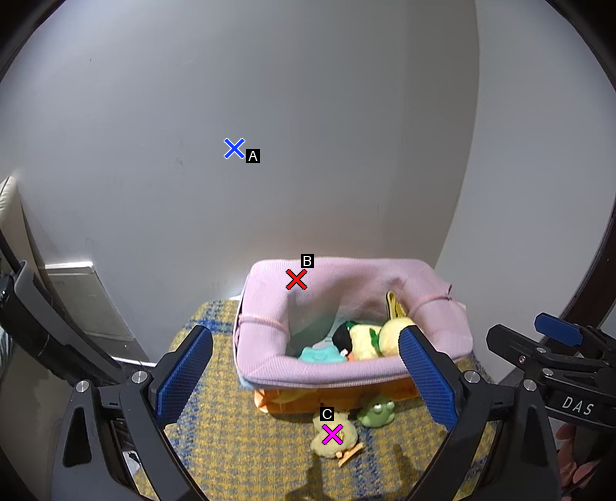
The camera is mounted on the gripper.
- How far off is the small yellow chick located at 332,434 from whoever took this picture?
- 239mm
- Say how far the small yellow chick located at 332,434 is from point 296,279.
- 222mm
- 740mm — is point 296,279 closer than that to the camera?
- yes
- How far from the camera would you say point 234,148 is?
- 345mm
